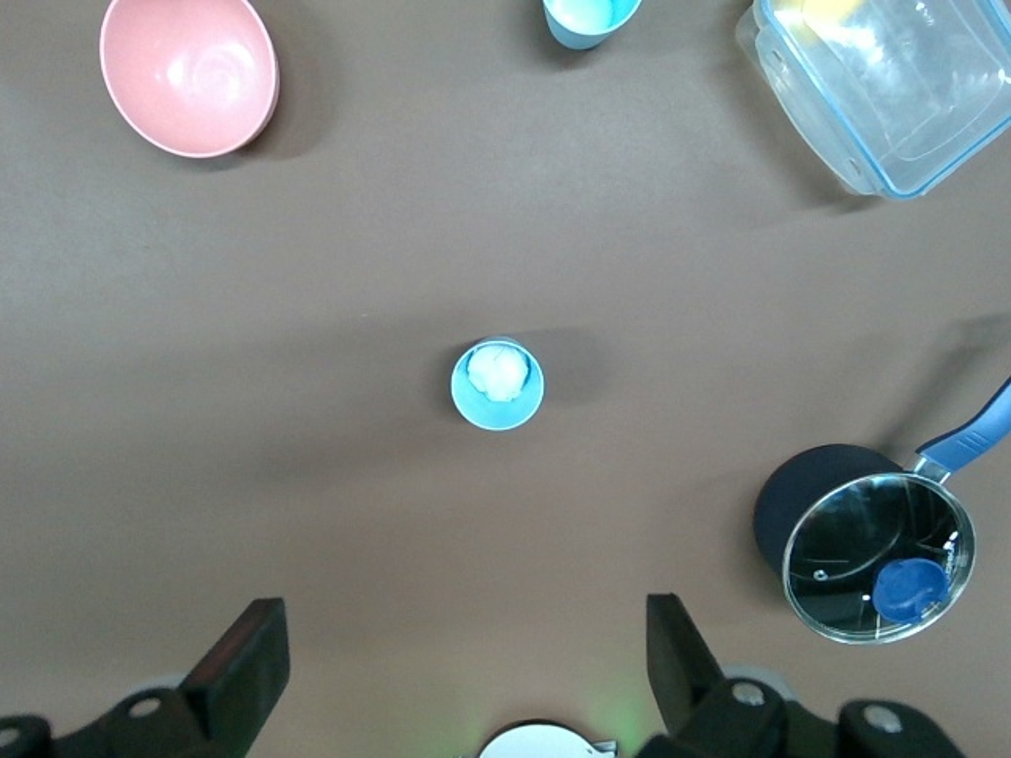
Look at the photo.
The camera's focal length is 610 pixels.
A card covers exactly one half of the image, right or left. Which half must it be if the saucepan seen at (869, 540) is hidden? right
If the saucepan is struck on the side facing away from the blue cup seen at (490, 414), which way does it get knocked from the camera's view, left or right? left
